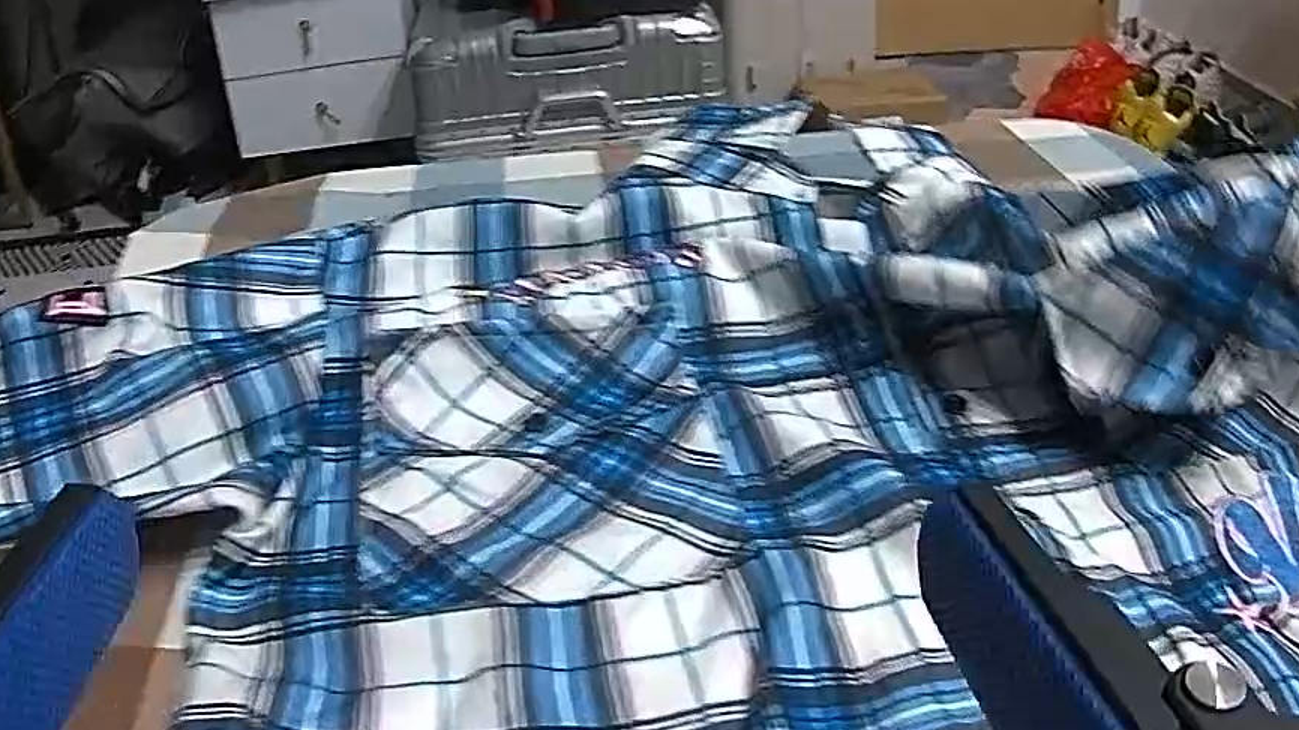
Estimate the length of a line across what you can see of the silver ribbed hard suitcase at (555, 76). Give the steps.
Physical span ≈ 45.1 cm
Endpoints: (414, 82), (724, 71)
Apparent span = √((724 − 414)² + (82 − 71)²) = 310 px
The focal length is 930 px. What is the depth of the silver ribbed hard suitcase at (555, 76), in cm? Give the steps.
Distance = focal length × physical span ÷ apparent span = 930 × 45.1 ÷ 310 = 135.3 cm
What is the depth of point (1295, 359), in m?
0.28
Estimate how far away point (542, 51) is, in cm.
130.3
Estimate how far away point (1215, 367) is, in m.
0.29
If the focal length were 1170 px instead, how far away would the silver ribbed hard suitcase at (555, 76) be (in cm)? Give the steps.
Distance = focal length × physical span ÷ apparent span = 1170 × 45.1 ÷ 310 = 170.2 cm
